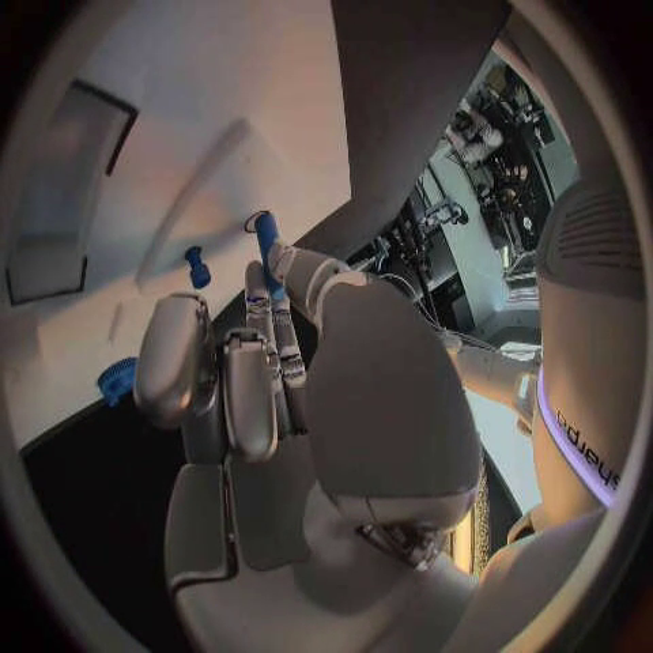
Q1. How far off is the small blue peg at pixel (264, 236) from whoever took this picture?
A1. From the viewpoint of this photo, the small blue peg at pixel (264, 236) is 12.9 cm away.

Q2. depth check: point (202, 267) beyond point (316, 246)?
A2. no

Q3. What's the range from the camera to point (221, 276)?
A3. From the viewpoint of this photo, point (221, 276) is 16.5 cm away.

